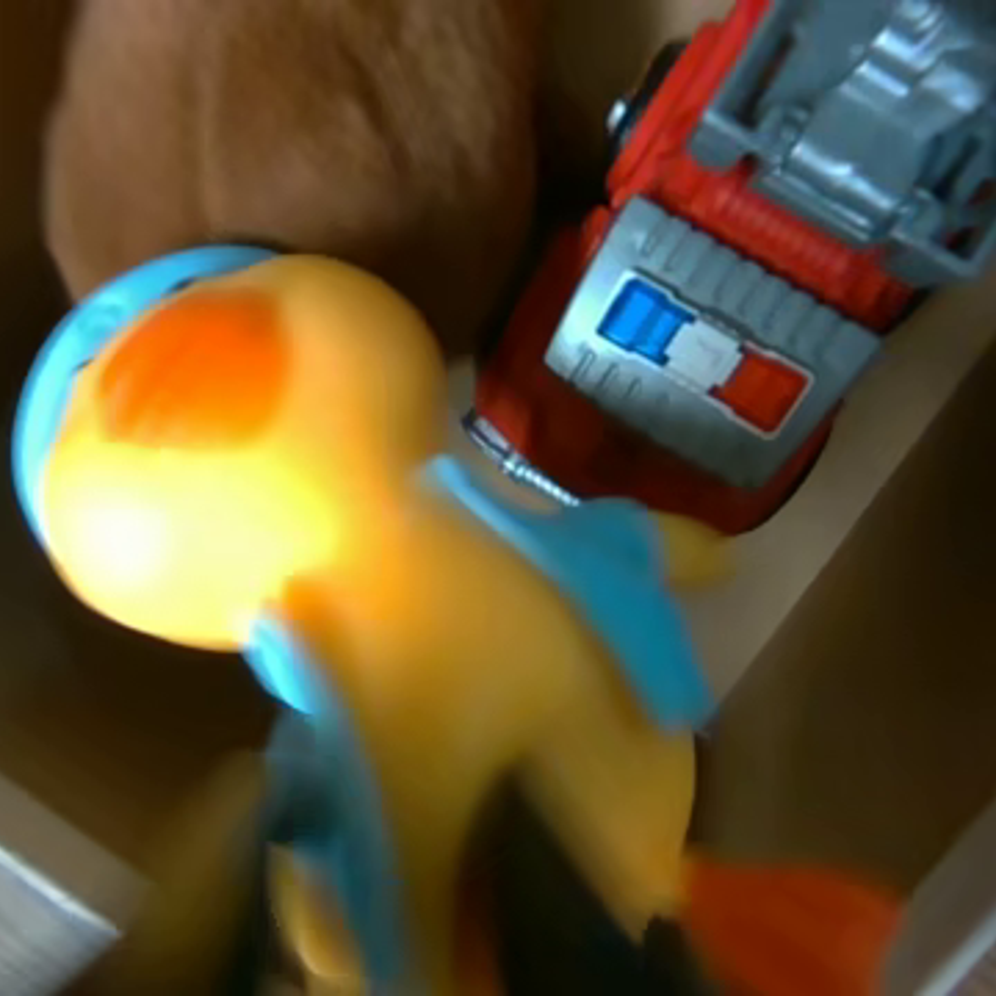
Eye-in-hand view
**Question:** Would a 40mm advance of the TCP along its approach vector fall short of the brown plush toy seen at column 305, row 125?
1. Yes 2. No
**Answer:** 1. Yes

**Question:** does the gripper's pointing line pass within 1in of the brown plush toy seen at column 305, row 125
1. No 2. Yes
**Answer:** 1. No

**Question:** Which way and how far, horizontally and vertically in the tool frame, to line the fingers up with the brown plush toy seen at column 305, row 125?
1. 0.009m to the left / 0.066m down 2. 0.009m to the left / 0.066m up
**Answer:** 2. 0.009m to the left / 0.066m up

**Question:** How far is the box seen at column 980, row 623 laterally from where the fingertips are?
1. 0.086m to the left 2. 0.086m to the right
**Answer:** 2. 0.086m to the right

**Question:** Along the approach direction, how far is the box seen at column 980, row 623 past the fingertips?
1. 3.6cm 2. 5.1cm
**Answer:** 1. 3.6cm

